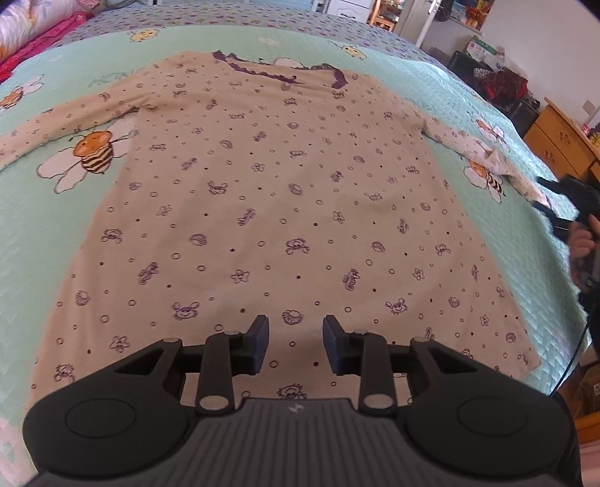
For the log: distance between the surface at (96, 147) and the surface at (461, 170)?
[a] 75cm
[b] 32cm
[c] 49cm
[c] 49cm
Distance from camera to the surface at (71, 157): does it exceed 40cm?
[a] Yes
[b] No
[b] No
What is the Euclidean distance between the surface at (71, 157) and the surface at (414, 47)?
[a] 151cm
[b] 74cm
[a] 151cm
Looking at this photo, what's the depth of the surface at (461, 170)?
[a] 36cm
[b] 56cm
[a] 36cm
